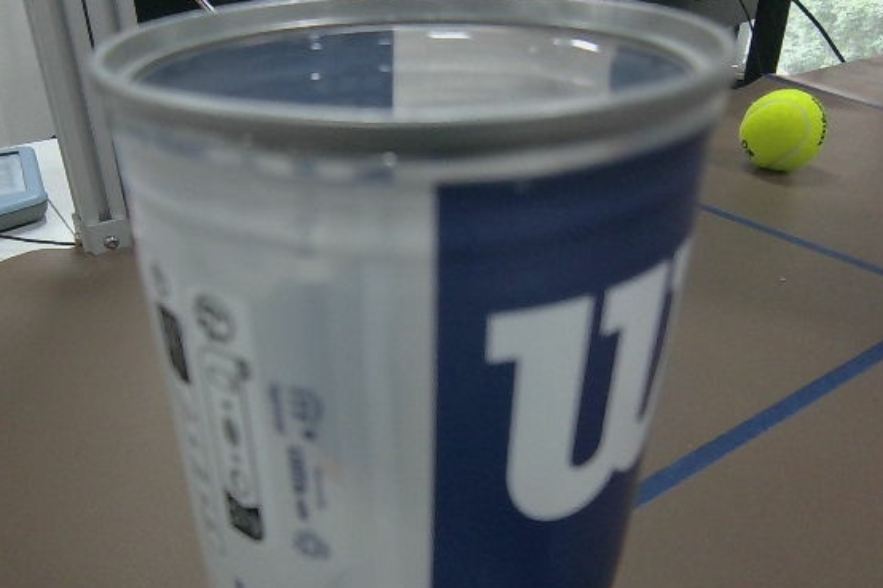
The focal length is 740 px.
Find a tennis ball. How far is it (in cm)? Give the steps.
Position in the image: (783, 129)
Opposite edges: (783, 90), (783, 171)
Span in pixels = 171 − 90 = 81 px
Actual span ≈ 6.8 cm
Distance from the camera = focal length × actual span / span in pixels = 740 × 6.8 / 81 = 62.1 cm
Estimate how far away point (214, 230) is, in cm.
7.3
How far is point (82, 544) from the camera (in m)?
0.304
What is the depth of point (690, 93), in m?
0.224
